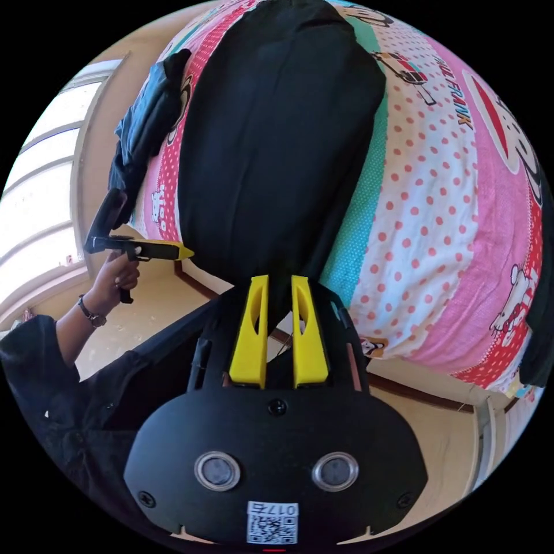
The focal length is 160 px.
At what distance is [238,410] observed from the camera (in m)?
0.043

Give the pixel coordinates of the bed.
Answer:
(426, 220)

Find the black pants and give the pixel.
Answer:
(277, 144)
